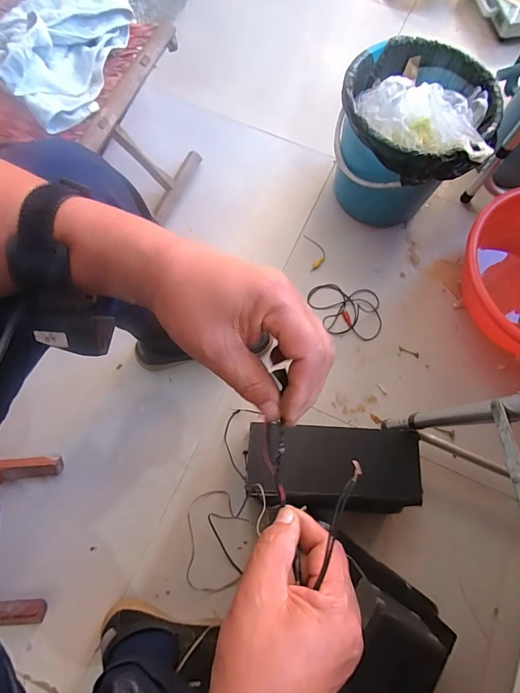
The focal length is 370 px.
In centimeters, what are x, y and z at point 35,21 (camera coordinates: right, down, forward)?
(-30.5, -44.2, 50.0)

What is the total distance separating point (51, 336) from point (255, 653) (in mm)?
236

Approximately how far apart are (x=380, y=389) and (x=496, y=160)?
0.52 m

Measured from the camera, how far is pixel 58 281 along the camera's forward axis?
244 mm

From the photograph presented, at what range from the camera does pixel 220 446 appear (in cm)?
71.3

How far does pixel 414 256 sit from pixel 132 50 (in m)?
0.66

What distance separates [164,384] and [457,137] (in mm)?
690

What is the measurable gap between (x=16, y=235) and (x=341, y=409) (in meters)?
0.62

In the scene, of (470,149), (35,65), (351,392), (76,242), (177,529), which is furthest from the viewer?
(351,392)

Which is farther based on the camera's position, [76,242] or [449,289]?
[449,289]

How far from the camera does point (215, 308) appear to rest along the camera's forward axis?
0.703 feet

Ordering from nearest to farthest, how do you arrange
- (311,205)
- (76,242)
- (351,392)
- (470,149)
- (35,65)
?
(76,242), (35,65), (470,149), (351,392), (311,205)

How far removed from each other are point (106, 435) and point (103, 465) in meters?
0.06

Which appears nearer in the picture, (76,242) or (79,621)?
(76,242)

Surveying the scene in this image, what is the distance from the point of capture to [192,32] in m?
1.00

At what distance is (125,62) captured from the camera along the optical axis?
59.5 centimetres

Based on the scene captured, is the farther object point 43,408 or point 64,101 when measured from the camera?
point 43,408

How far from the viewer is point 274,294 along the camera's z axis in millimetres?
211

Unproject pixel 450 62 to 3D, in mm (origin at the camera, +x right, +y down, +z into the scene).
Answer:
(346, -517, 669)

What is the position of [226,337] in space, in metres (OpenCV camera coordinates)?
(-0.020, -0.005, 0.217)

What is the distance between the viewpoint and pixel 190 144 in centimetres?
93.0

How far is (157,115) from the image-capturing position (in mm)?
889

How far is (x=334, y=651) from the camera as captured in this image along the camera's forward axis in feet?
0.65
